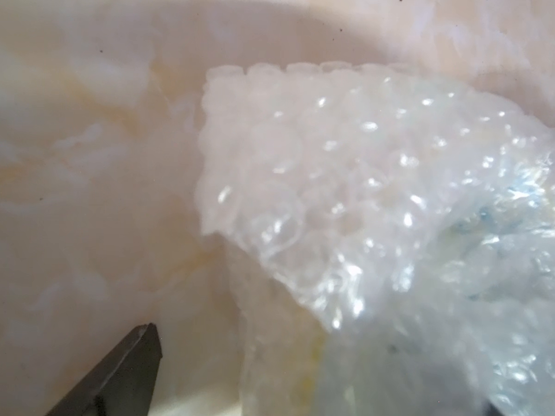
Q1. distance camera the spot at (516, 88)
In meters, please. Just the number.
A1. 0.205

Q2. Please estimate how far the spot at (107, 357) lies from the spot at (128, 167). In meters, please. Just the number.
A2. 0.048

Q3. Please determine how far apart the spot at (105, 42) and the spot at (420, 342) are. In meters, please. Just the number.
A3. 0.113

